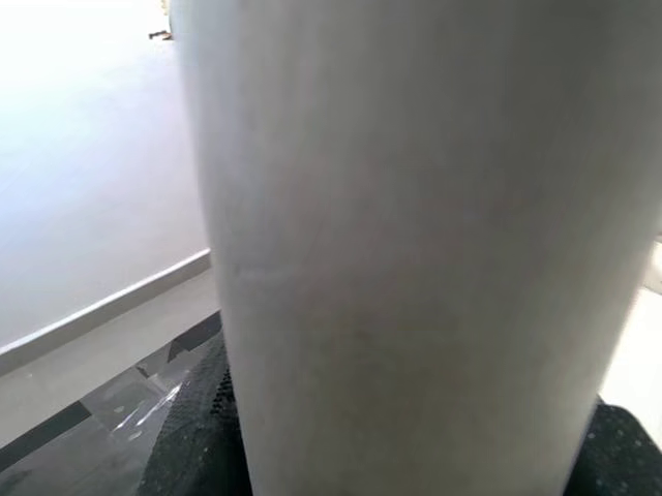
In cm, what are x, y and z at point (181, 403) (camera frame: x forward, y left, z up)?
(6.5, 2.3, -2.5)

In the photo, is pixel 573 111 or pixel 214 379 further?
pixel 214 379

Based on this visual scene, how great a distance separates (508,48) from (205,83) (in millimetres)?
38

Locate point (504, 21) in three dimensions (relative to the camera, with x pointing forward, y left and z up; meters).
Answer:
(0.045, -0.019, 0.024)

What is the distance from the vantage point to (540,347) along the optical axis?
0.188 ft

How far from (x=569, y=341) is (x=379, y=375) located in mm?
27

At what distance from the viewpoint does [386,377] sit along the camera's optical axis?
5.9 cm

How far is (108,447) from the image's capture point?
83.7 cm

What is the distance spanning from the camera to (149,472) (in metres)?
0.057

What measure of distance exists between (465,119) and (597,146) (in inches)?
0.63

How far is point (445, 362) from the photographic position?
58 millimetres

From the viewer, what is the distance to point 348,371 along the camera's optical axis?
60mm

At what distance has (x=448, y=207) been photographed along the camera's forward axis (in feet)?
0.164

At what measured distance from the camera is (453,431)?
0.062 meters

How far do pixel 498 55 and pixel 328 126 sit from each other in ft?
0.066

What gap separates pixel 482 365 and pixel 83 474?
3.280 feet

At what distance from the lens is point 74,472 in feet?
2.657

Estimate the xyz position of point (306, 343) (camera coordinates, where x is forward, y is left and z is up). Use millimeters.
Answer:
(60, 3, -14)

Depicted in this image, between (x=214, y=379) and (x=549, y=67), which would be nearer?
(x=549, y=67)
